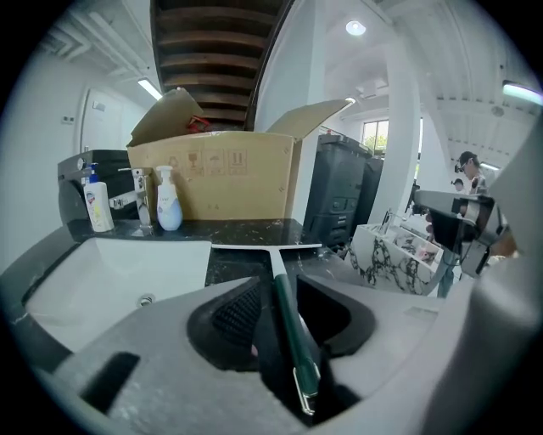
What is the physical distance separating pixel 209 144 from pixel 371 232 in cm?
78.6

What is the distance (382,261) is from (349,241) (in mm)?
778

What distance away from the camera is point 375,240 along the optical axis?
1.801ft

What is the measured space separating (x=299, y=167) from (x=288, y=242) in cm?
47.7

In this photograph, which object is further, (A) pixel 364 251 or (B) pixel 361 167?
(B) pixel 361 167

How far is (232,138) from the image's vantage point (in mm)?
294

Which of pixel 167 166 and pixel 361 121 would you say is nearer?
pixel 167 166

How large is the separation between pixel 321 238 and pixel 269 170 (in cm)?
82.1

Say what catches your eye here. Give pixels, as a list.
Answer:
- squeegee (287, 327)

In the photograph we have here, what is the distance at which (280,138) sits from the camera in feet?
1.07

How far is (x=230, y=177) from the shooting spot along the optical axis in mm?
347

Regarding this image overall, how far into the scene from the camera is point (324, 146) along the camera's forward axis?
31.21 inches

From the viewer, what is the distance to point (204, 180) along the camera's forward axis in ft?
1.08

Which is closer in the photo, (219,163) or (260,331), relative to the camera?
(260,331)

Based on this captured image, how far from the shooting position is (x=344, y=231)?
1080 millimetres

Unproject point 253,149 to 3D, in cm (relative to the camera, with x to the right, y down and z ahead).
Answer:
(-5.9, -18.1, 32.2)

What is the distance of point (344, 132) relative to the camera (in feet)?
15.60

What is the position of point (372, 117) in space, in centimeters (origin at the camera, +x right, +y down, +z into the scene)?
(421.1, -422.3, 387.9)
